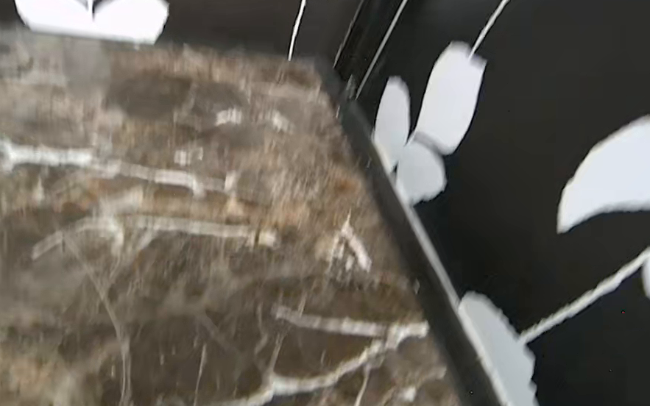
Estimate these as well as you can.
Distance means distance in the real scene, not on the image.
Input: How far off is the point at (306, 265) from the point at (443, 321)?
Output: It comes to 11.7 centimeters.
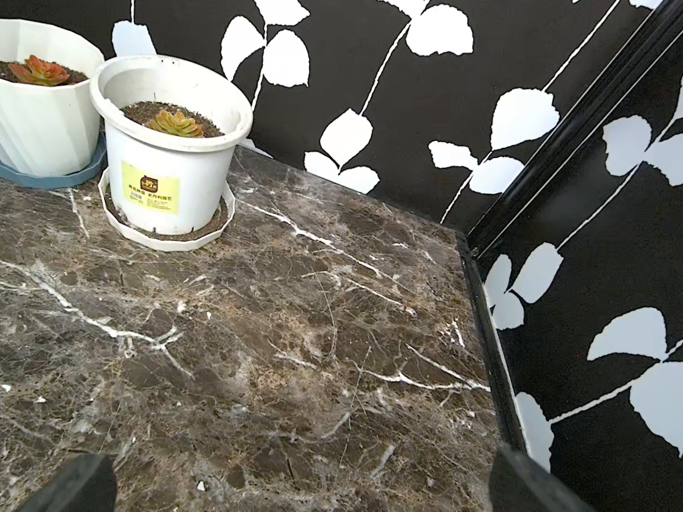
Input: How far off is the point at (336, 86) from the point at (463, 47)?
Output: It comes to 18.8 centimeters.
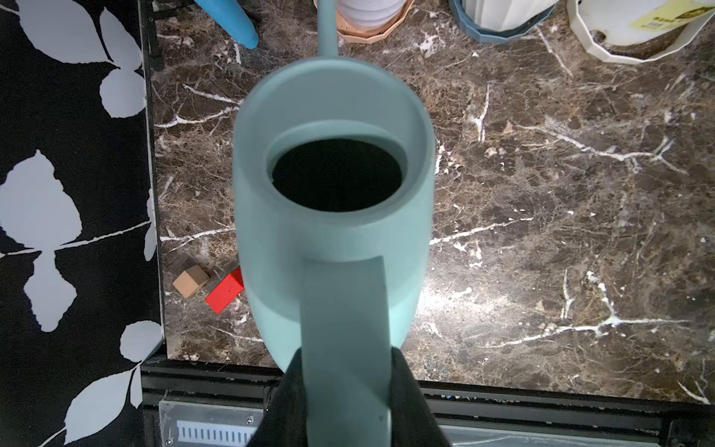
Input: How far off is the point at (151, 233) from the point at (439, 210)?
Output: It comes to 46.3 centimeters.
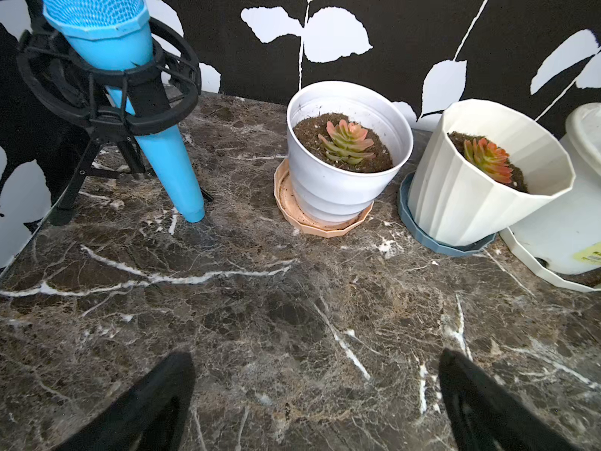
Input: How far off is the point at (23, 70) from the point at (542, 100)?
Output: It comes to 64.6 centimeters.
